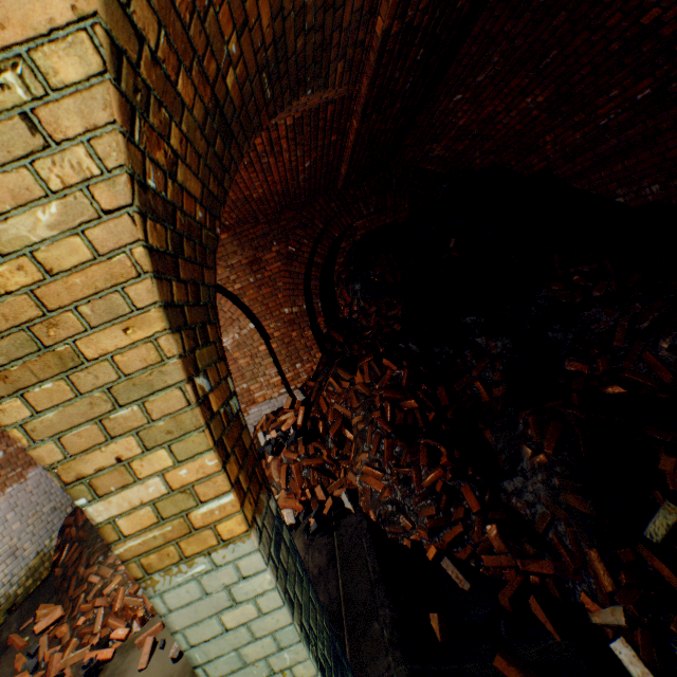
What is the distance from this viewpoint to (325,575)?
3.47m

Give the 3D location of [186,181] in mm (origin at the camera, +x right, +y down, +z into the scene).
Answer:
(-614, -635, 1369)

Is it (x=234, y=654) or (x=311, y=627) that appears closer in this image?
(x=234, y=654)

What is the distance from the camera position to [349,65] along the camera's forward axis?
2873 mm

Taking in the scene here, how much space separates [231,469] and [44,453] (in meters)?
0.63

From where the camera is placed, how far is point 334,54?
8.46 ft

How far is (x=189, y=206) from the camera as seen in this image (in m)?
1.42

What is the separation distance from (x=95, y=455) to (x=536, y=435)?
3322 mm

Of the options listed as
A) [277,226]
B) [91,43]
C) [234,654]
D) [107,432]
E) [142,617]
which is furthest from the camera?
[277,226]

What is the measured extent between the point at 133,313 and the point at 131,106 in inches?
23.3

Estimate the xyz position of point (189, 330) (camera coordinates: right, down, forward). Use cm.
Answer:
(-59, -3, 134)

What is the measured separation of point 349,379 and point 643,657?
3.85 meters

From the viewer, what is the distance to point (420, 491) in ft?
12.4

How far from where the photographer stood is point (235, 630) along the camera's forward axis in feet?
4.56

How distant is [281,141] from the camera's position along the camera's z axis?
3.75 meters

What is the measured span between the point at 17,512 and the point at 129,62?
7295 mm

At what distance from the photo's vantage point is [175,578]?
4.37ft

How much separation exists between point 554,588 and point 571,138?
15.7 ft

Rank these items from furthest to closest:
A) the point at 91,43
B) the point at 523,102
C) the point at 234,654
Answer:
the point at 523,102 > the point at 234,654 > the point at 91,43

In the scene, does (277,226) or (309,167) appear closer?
(309,167)

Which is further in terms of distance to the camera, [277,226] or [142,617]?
[277,226]

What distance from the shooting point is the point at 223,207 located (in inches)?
76.0

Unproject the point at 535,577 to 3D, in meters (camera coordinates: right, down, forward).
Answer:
(1.72, 2.08, 2.95)
